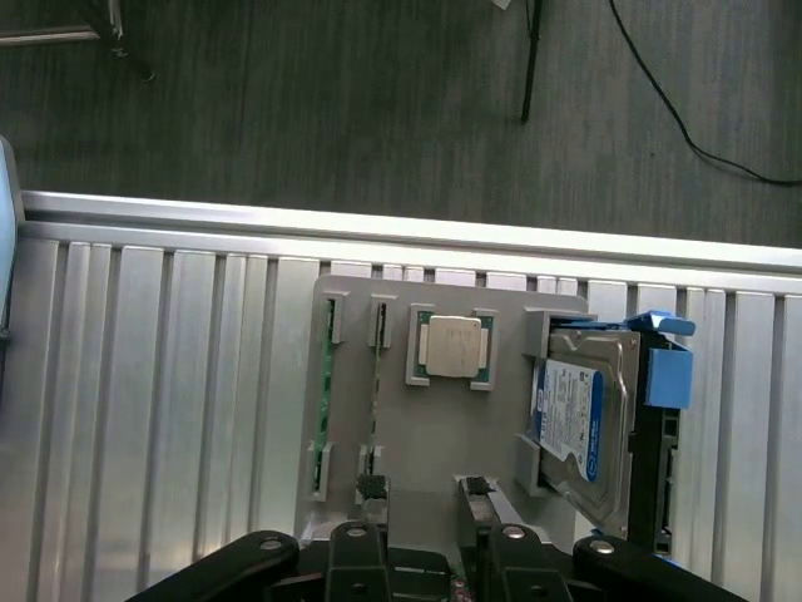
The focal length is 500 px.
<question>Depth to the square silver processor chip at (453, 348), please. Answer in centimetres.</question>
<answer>35.7 centimetres</answer>
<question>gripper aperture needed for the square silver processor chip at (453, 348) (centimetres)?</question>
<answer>4.7 centimetres</answer>
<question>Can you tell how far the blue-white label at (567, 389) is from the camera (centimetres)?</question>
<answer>29.8 centimetres</answer>
